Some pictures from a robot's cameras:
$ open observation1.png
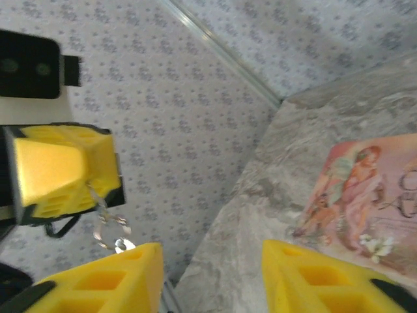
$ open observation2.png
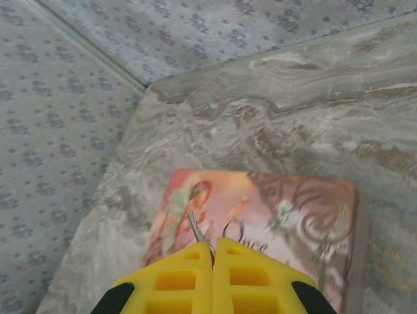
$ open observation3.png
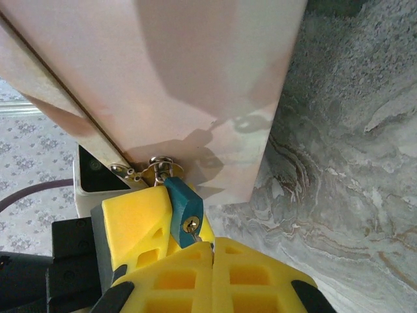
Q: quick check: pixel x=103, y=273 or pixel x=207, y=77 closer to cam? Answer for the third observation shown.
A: Pixel x=207, y=77 sits closer.
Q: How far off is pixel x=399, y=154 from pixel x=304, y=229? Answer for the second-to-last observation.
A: Roughly 154 millimeters.
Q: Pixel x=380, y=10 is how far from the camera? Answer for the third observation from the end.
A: The depth is 513 millimeters.
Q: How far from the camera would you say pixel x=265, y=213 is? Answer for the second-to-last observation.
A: I'd estimate 253 millimeters.
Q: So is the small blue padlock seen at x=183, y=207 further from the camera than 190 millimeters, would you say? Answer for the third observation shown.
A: No.
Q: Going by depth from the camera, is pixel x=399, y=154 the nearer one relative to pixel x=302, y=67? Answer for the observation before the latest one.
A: Yes.
